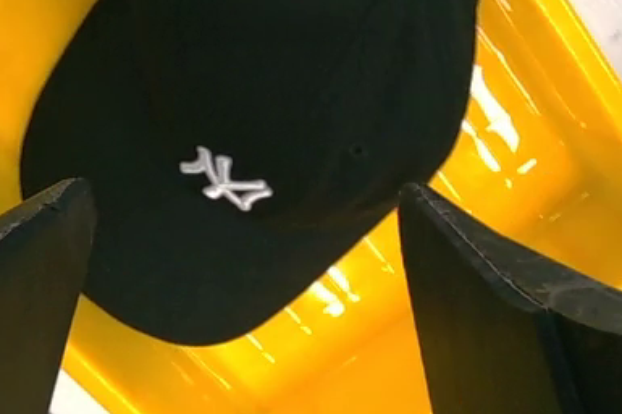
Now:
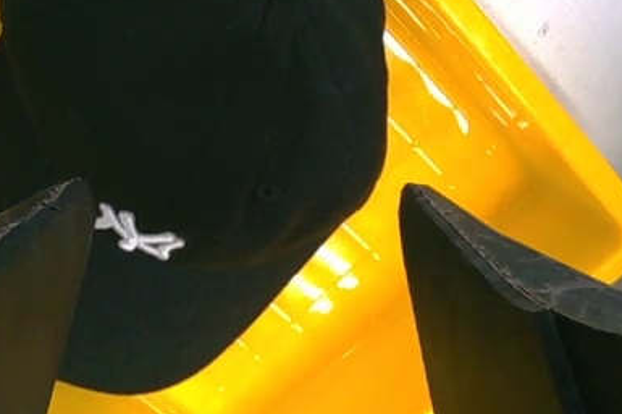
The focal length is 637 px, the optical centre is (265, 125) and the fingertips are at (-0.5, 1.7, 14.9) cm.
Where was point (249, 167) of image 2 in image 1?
[346, 123]
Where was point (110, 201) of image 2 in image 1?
[208, 145]
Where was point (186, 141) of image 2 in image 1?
[294, 92]
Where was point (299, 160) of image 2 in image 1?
[392, 123]
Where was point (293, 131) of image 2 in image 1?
[391, 94]
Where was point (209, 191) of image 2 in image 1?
[306, 142]
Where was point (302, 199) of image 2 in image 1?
[387, 162]
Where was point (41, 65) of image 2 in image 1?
[167, 8]
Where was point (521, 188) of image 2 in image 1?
[576, 187]
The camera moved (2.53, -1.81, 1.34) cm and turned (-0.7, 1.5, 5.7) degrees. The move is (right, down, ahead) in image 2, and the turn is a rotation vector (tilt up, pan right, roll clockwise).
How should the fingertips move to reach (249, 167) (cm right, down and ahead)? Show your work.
Same point in image 1: (346, 123)
Lens distortion: small
With the camera's turn undone = (346, 123) rotated by (0.7, -1.5, -5.7) degrees = (328, 108)
Shift in x = 328 − 249 = 79 px
Pixels from centre = 328 − 265 = 63 px
Depth = (focal length × move right − pixels from centre × move ahead) / shift = (637 × 2.53 − 63 × 1.34) / 79 = (1611.61 − 84.42) / 79 = 1527.19 / 79 = 19.3 cm
Right of the camera = (x − centre x) × depth / focal length = (249 − 265) × 19.3 / 637 = -0.5 cm
Down from the camera = (y − centre y) × depth / focal length = (167 − 125) × 19.3 / 637 = 1.3 cm
Offset = (right, down, depth) − fingertips = (-0.5, 1.3, 19.3) − (-0.5, 1.7, 14.9) = (0.0, -0.4, 4.4) cm
Between the fingers? no
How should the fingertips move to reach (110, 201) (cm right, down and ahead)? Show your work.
Same point in image 1: (208, 145)
Lens distortion: small
With the camera's turn undone = (208, 145) rotated by (0.7, -1.5, -5.7) degrees = (193, 144)
Shift in x = 193 − 110 = 83 px
Pixels from centre = 193 − 265 = -72 px
Depth = (focal length × move right − pixels from centre × move ahead) / shift = (637 × 2.53 − (-72) × 1.34) / 83 = (1611.61 − (-96.48)) / 83 = 1708.09 / 83 = 20.6 cm
Right of the camera = (x − centre x) × depth / focal length = (110 − 265) × 20.6 / 637 = -5.0 cm
Down from the camera = (y − centre y) × depth / focal length = (201 − 125) × 20.6 / 637 = 2.5 cm
Offset = (right, down, depth) − fingertips = (-5.0, 2.5, 20.6) − (-0.5, 1.7, 14.9) = (-4.5, 0.8, 5.7) cm
Between the fingers? no
